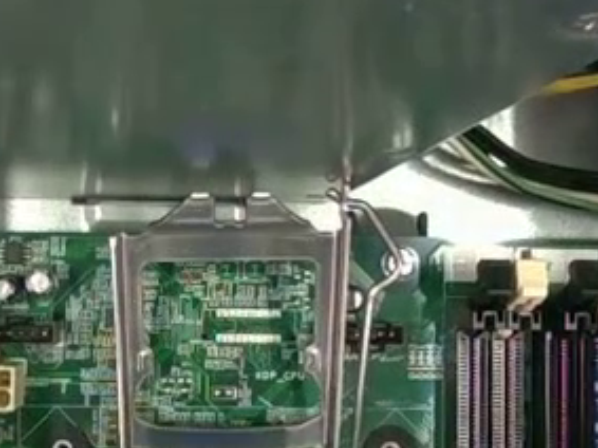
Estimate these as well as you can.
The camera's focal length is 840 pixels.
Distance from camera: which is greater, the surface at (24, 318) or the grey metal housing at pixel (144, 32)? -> My answer is the surface at (24, 318).
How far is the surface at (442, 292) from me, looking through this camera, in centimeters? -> 20 centimeters, roughly.
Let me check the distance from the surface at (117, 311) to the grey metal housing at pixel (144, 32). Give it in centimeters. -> Just about 11 centimeters.
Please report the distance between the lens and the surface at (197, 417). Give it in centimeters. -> 19 centimeters or so.
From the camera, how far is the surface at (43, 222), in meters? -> The surface at (43, 222) sits about 0.19 meters away.
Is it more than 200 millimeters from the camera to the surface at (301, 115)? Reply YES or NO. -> NO
